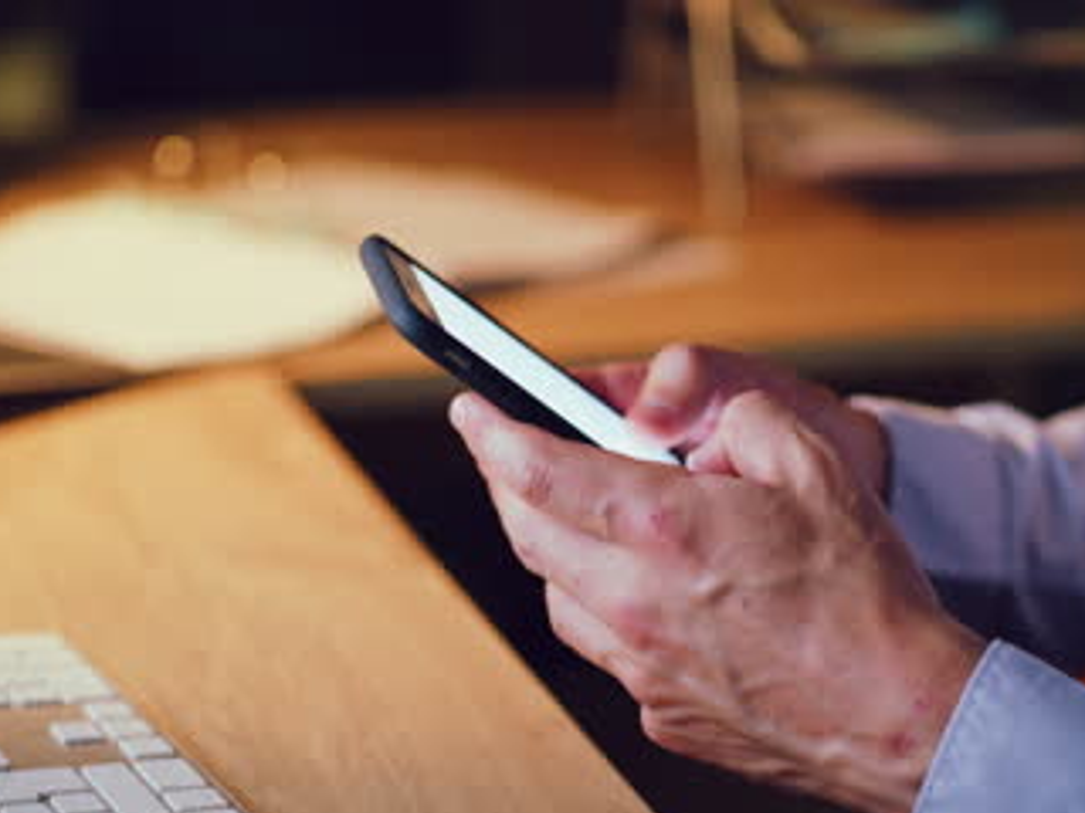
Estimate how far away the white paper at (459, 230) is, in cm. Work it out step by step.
Edges: (232, 182), (626, 258)
True span: about 31.3 cm
Span in the image = sqrt((626 - 232)^2 + (258 - 182)^2) = 401 px
Focal length: about 2200 px
Depth = focal length * true span / span in the image = 2200 * 31.3 / 401 = 171.7 cm
